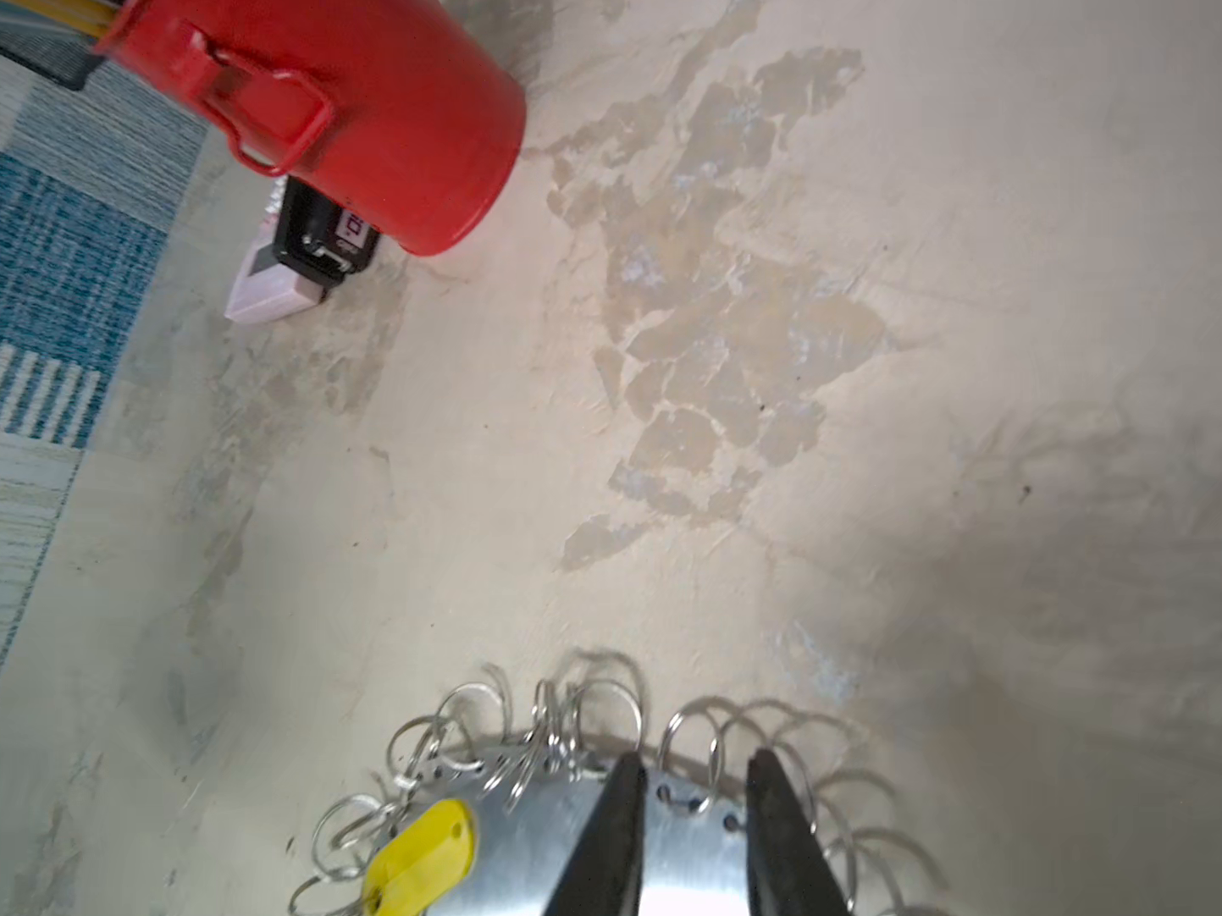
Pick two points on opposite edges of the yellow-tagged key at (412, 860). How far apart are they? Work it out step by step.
True span ≈ 2.4 cm
Opposite edges: (394, 839), (442, 895)
Span in the image = √((442 − 394)² + (895 − 839)²) = 74 px
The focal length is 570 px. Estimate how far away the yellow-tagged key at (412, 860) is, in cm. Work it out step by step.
Depth = focal length × true span ÷ span in the image = 570 × 2.4 ÷ 74 = 18.5 cm
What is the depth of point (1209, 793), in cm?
9.8
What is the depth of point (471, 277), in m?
0.25
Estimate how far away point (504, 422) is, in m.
0.21
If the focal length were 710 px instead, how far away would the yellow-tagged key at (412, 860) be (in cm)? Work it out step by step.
Depth = focal length × true span ÷ span in the image = 710 × 2.4 ÷ 74 = 23.0 cm
